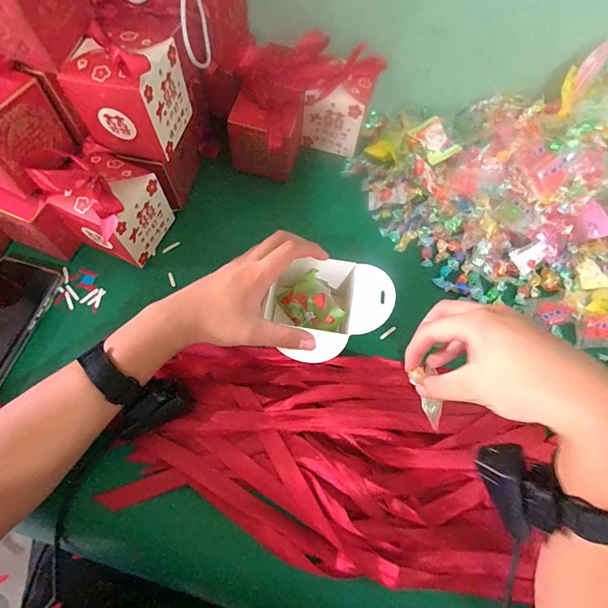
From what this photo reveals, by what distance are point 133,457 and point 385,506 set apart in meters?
0.244

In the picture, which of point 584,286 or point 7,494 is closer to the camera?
point 7,494

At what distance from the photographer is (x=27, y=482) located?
1.003 ft

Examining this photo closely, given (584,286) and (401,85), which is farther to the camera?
(401,85)

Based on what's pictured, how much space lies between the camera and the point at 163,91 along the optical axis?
359 mm

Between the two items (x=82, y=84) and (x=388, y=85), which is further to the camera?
(x=388, y=85)

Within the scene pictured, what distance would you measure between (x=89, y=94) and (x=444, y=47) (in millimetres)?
416

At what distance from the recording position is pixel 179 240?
0.466m

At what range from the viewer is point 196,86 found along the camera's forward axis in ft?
1.437

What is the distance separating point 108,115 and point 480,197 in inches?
16.89

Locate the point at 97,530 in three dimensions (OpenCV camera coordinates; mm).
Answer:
(-205, 224, 358)

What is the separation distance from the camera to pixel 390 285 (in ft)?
1.157

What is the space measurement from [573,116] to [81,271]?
604mm

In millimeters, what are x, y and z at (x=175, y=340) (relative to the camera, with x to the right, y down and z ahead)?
(-116, 33, 325)

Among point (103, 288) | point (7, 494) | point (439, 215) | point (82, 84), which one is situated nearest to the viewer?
point (7, 494)

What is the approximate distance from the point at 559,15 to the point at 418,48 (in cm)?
15.0

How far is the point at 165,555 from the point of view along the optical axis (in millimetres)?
379

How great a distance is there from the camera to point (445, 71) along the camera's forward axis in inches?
19.01

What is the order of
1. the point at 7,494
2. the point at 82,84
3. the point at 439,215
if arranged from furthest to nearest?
the point at 439,215, the point at 82,84, the point at 7,494

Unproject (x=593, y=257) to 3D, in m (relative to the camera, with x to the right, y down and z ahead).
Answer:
(0.364, -0.060, 0.468)

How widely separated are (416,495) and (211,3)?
1.831ft

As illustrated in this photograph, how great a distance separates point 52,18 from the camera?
30.6cm

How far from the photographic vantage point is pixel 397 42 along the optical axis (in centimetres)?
47.3
